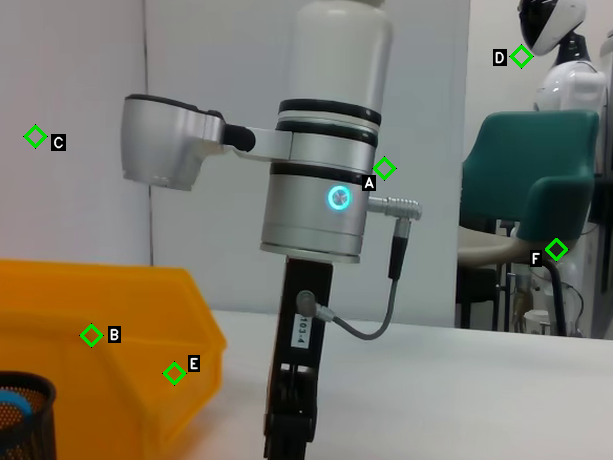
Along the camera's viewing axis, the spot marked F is 141.3 centimetres out.
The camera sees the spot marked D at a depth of 250.2 centimetres.
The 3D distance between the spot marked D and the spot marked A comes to 195.7 centimetres.
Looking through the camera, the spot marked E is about 51.7 centimetres away.
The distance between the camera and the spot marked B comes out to 39.6 centimetres.
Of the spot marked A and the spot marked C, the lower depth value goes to the spot marked C.
